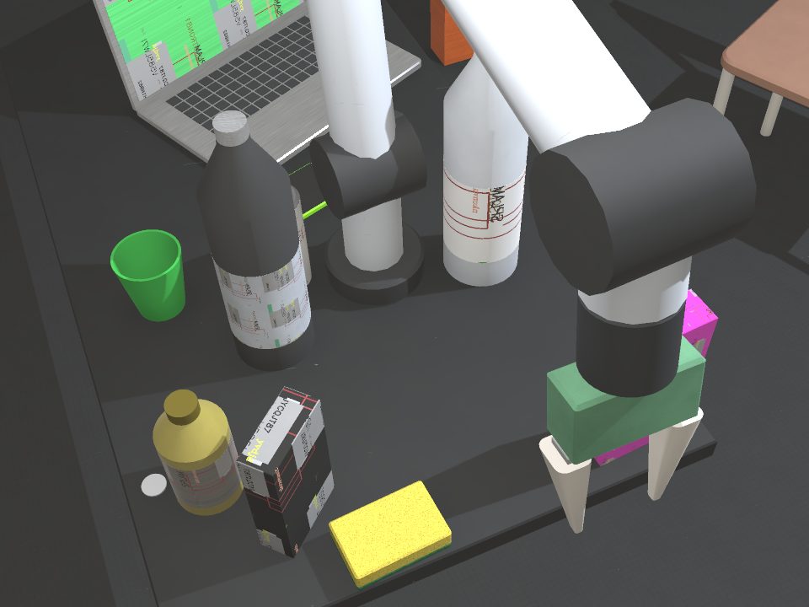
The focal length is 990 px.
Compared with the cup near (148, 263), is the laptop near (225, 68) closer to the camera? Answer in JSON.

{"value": false}

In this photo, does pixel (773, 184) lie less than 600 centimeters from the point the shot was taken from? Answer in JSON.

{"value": true}

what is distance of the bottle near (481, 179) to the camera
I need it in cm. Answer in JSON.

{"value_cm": 101.7}

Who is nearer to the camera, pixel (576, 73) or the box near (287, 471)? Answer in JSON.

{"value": "pixel (576, 73)"}

